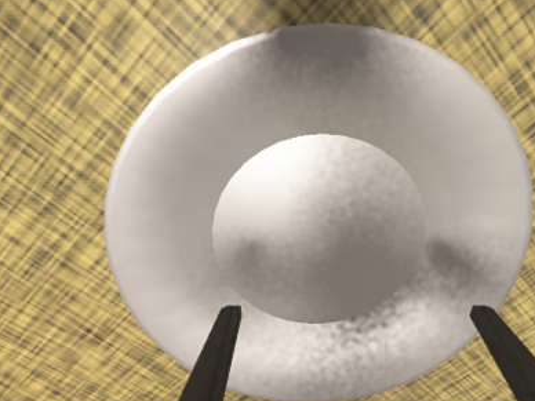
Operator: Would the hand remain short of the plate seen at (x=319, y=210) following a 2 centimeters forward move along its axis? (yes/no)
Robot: Yes
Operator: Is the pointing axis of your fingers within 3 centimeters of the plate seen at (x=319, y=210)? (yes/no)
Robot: Yes
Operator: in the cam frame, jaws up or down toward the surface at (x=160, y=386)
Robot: Down
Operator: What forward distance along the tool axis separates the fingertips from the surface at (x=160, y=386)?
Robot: Approx. 3.9 centimeters
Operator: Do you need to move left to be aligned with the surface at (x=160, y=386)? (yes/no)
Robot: Yes
